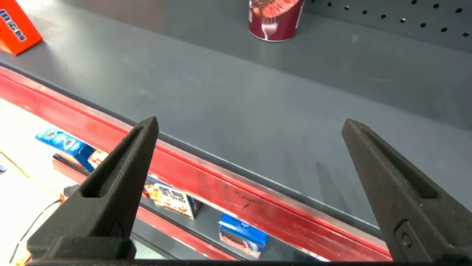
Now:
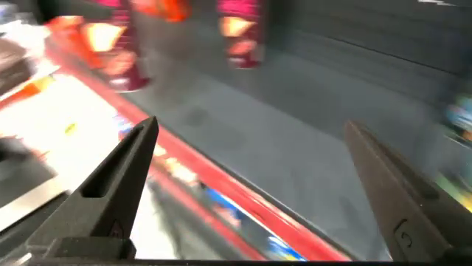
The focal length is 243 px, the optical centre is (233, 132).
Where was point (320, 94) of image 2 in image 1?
[387, 67]
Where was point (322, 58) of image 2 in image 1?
[364, 26]
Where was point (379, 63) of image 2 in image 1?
[439, 25]
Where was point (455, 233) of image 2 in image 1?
on the gripper
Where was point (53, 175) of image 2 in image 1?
out of view
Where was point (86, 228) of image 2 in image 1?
on the gripper
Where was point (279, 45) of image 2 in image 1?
[304, 13]
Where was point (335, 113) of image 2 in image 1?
[418, 89]
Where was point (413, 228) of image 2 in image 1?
on the gripper
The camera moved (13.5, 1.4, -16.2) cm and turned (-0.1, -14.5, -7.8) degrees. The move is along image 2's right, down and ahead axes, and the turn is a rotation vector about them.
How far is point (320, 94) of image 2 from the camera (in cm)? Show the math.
Same point in image 1: (387, 67)
Lens distortion: small
With the camera's turn undone = (387, 67) rotated by (0.1, 14.5, 7.8) degrees = (503, 82)
Shift in x = 503 - 320 = 183 px
Pixels from centre = 503 - 233 = 270 px
Depth = (focal length * move right - pixels from centre * move ahead) / shift = (243 * 13.5 - 270 * (-16.2)) / 183 = (3280.5 - (-4374)) / 183 = 7654.5 / 183 = 41.8 cm
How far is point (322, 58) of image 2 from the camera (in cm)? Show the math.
Same point in image 1: (364, 26)
Lens distortion: small
With the camera's turn undone = (364, 26) rotated by (0.1, 14.5, 7.8) degrees = (476, 31)
Shift in x = 476 - 322 = 154 px
Pixels from centre = 476 - 233 = 243 px
Depth = (focal length * move right - pixels from centre * move ahead) / shift = (243 * 13.5 - 243 * (-16.2)) / 154 = (3280.5 - (-3936.6)) / 154 = 7217.1 / 154 = 46.9 cm
